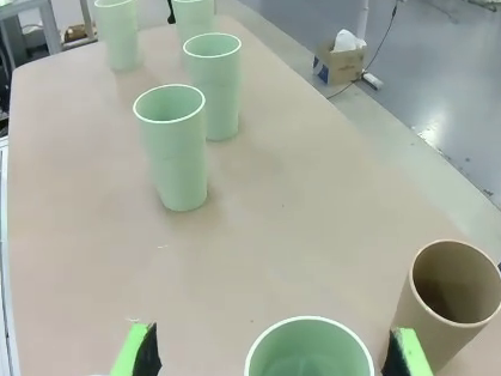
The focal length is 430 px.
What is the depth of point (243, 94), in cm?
82.1
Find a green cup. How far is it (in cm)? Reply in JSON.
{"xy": [167, 144], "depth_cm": 50.5}
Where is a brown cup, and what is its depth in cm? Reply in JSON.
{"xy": [452, 293], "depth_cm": 37.2}
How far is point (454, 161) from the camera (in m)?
2.068
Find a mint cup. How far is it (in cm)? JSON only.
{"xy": [213, 64], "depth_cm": 60.2}
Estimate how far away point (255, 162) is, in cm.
67.5
